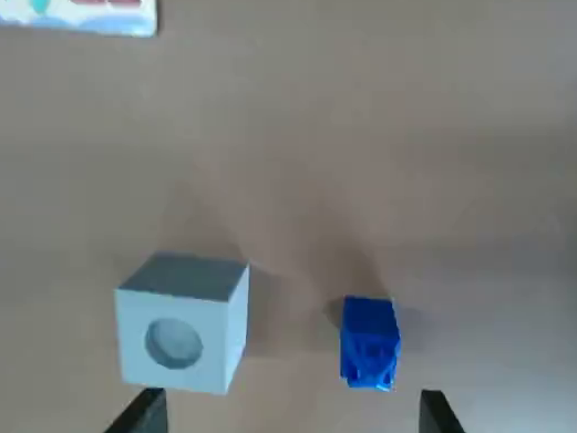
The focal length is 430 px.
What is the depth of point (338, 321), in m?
0.424
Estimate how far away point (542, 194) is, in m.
0.367
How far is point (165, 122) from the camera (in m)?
0.363
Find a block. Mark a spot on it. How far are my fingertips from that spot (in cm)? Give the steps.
Where the fingertips would meet: pixel (295, 395), depth ≈ 15.6 cm
Block: pixel (182, 306), depth ≈ 34.0 cm
Forward = object depth − fingertip depth = 34.0 − 15.6 = 18.4 cm
Right of the fingertips ≈ -10.0 cm
Down from the fingertips ≈ -1.1 cm
Straight-line distance = √(forward² + right² + down²) = √(18.4² + (-10.0)² + (-1.1)²) = 21.0 cm
